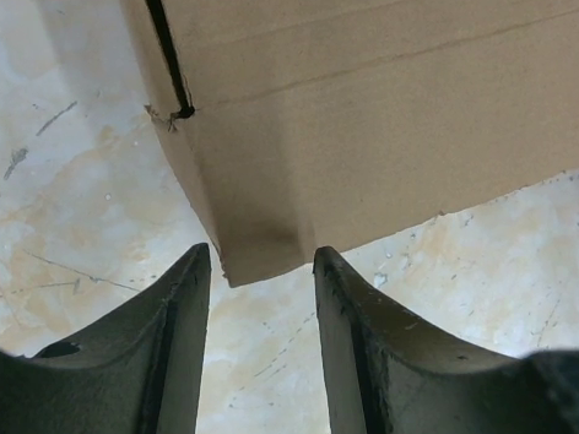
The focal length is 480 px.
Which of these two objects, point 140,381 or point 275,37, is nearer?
point 140,381

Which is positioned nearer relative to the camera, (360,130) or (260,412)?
(360,130)

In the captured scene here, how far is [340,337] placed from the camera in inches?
3.90

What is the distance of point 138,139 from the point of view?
19.2cm

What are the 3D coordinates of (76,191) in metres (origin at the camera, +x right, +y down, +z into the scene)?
(-0.086, -0.010, 0.188)

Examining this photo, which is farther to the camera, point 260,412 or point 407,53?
point 260,412

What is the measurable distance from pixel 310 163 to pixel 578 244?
22.7 cm

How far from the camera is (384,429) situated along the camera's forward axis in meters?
0.067

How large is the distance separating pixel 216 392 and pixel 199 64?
0.163 metres

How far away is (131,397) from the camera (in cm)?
6.1

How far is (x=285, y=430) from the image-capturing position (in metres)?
0.253

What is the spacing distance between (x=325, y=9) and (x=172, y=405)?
11.6 centimetres

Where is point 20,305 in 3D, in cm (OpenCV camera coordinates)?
(-11.0, 3.6, 19.0)

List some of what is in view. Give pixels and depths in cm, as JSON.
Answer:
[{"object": "dark slit", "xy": [155, 14], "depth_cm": 12.9}]

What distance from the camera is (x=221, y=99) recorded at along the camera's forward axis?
0.454 ft

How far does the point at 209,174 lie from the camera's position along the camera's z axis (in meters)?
0.143

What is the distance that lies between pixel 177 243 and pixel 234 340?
0.186 ft

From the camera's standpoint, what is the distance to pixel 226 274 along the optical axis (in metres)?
0.155
